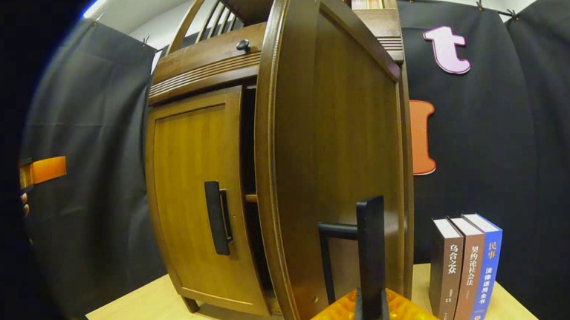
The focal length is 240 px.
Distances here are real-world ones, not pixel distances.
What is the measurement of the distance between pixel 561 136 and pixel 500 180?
35.2 centimetres

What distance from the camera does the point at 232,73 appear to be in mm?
439

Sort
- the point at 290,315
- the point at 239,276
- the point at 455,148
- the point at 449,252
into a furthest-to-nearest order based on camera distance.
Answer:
1. the point at 455,148
2. the point at 239,276
3. the point at 449,252
4. the point at 290,315

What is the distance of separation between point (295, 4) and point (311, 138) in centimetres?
12.0

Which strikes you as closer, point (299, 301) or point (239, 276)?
point (299, 301)

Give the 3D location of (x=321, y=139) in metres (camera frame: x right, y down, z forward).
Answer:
(0.026, -0.017, 0.172)

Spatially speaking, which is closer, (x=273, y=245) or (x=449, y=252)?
(x=273, y=245)

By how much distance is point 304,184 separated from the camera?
156mm

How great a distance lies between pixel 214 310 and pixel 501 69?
152.9cm

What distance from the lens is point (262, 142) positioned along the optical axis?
5.56 inches

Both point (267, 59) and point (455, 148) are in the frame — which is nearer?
point (267, 59)

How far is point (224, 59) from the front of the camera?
17.77 inches

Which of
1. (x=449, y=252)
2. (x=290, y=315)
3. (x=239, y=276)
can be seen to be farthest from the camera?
(x=239, y=276)

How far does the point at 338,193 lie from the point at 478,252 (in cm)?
36.5

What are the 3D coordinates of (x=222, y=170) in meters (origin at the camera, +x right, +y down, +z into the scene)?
(-0.123, 0.020, 0.454)

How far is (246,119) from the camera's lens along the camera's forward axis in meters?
0.469

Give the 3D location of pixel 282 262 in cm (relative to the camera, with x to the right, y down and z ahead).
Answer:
(-0.6, 7.1, 13.6)

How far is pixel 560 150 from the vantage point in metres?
0.423

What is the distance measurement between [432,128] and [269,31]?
84.8 centimetres

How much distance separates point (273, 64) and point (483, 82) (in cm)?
102.1

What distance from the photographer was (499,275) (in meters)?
0.573

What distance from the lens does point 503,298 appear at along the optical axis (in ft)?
1.012

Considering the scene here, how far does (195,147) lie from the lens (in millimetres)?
478
